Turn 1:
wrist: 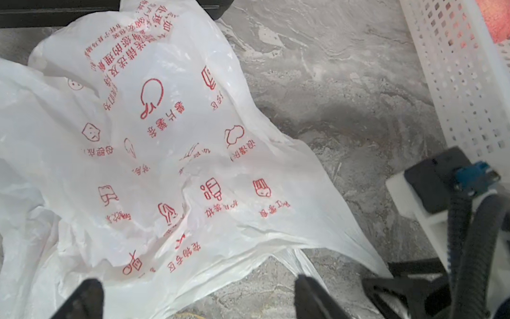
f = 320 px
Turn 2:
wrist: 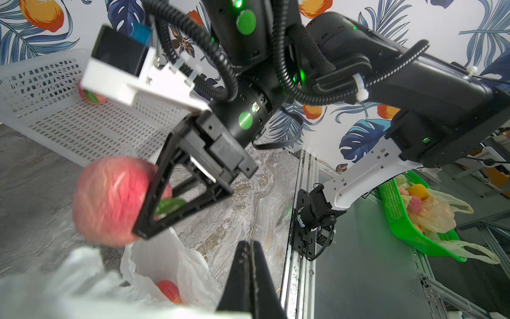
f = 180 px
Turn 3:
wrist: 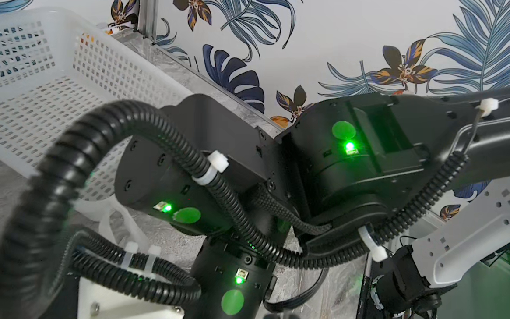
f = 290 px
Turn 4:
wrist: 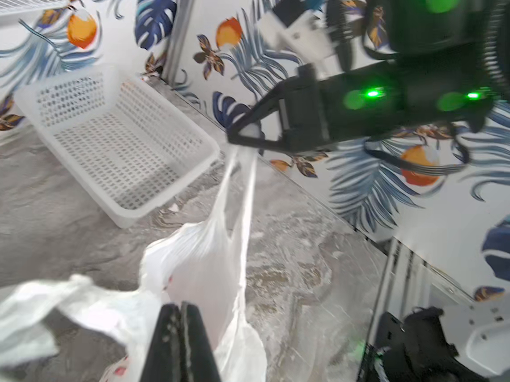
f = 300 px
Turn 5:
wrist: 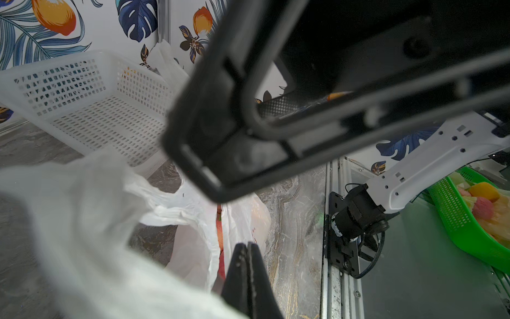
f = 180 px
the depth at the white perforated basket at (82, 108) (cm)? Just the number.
45

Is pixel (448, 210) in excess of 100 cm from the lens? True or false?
False

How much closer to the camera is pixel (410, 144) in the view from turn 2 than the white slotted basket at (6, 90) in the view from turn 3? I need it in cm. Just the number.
24

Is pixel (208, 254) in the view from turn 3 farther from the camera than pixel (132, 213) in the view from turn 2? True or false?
True

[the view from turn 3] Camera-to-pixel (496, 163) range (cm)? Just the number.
17

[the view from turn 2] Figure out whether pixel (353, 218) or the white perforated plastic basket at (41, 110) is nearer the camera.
white perforated plastic basket at (41, 110)

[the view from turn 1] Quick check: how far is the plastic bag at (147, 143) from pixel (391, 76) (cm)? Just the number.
30

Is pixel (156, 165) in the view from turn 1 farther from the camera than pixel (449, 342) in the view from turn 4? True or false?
False

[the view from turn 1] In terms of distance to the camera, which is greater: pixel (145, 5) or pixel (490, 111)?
pixel (490, 111)

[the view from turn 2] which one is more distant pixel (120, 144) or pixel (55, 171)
pixel (120, 144)

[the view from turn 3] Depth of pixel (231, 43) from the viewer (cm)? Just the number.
75

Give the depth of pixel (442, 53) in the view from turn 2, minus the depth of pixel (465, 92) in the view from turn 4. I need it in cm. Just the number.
20

